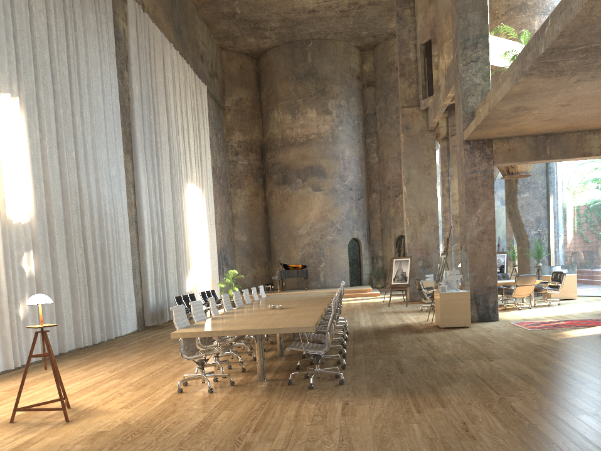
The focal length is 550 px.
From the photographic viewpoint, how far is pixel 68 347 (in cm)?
1014

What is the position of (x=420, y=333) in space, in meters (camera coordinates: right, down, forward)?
(2.30, 2.06, 10.40)

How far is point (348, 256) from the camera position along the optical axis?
26003 millimetres

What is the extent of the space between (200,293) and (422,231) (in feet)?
25.3

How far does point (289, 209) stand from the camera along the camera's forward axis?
85.6ft

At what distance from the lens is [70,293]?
10.5 meters

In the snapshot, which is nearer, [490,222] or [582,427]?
[582,427]

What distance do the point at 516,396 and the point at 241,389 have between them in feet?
9.99

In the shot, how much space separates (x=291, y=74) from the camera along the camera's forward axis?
26311 millimetres

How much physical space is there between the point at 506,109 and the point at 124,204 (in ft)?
28.5

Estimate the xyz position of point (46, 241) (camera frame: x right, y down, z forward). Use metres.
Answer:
(-4.48, 0.28, 9.81)

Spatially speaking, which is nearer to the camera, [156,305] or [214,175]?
[156,305]

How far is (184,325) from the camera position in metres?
6.64

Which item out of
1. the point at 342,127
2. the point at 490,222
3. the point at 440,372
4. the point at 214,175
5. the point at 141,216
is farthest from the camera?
the point at 342,127

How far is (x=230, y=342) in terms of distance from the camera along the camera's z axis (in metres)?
7.15

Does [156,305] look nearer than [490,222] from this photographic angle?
No

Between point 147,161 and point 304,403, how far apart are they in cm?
1125

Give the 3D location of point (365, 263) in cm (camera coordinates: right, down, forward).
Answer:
(312, 184, 2646)

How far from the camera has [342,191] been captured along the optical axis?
85.2 feet

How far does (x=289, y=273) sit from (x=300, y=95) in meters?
8.21

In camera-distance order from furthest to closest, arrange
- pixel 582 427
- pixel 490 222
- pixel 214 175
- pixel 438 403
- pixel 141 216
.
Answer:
pixel 214 175 → pixel 141 216 → pixel 490 222 → pixel 438 403 → pixel 582 427

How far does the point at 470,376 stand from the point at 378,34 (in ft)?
73.5

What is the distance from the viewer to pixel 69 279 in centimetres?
1053
